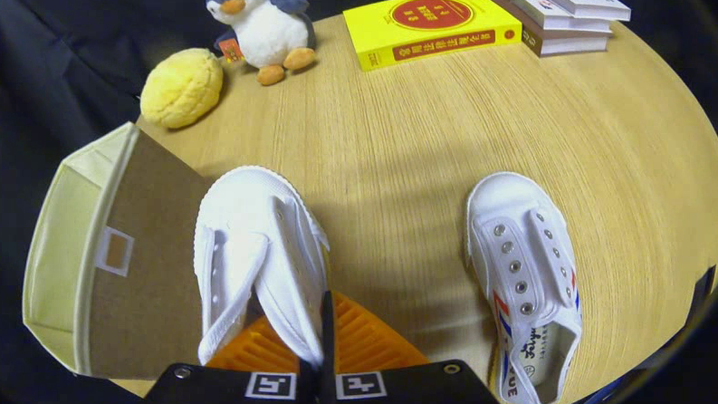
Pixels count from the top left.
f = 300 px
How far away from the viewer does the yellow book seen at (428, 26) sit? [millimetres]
353 millimetres
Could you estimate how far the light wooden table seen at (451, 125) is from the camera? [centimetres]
31.7 centimetres
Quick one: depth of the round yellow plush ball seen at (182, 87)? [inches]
14.9 inches
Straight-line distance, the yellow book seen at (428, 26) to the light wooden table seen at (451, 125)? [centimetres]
19.1 centimetres
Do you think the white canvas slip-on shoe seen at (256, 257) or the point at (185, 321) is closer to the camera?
the white canvas slip-on shoe seen at (256, 257)
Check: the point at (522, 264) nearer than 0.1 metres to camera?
no
